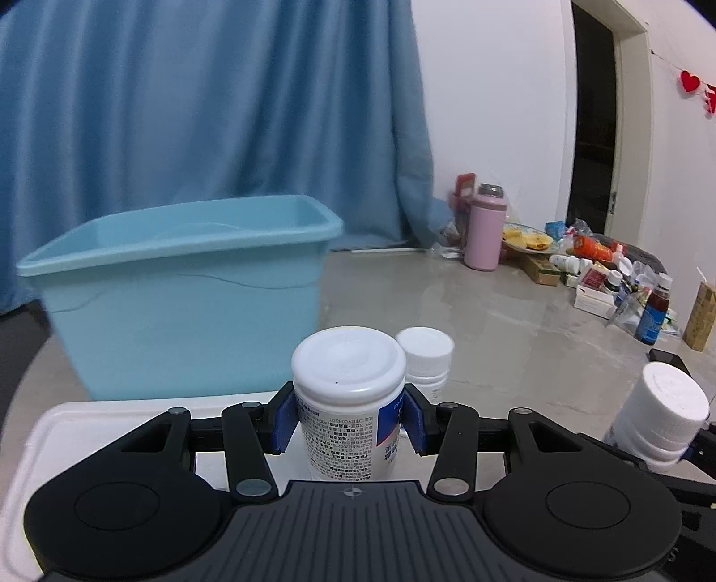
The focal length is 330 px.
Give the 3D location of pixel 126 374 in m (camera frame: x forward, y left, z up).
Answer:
(0.264, 0.220, -0.061)

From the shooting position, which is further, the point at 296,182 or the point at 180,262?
the point at 296,182

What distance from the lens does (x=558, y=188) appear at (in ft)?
3.349

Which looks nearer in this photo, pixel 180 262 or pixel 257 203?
pixel 180 262

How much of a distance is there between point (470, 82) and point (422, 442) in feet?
3.241

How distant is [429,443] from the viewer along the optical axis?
0.100m

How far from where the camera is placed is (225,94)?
20.60 inches

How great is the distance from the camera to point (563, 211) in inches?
42.22

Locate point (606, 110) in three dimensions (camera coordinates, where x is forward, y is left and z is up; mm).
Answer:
(1347, -1534, 1230)

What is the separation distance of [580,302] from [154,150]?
0.908 meters

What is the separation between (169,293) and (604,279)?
75.0 cm

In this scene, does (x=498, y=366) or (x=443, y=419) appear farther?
(x=498, y=366)

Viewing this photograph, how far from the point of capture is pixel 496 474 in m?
0.229

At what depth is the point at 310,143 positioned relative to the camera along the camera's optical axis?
62.4cm

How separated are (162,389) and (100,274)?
0.419 ft

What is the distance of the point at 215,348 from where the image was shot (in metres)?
0.277

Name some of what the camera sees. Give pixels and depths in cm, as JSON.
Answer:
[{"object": "light blue bin", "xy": [188, 286], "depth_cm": 24.1}, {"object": "white lid", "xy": [90, 430], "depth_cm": 23.0}, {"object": "pink flask", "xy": [486, 232], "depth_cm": 66.5}, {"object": "table", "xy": [492, 322], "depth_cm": 49.2}, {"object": "blue label", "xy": [389, 421], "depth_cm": 12.5}]

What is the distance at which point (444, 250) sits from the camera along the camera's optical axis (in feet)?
2.489
